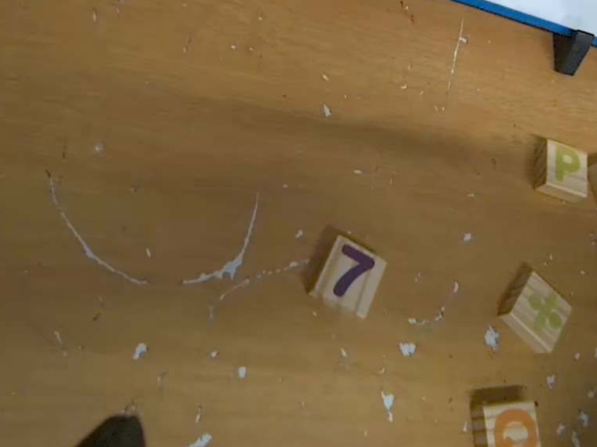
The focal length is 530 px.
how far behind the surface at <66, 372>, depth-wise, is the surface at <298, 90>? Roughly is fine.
2 inches
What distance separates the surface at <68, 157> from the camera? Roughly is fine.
11 inches
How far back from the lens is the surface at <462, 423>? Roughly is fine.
11 inches
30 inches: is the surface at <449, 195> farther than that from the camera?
no
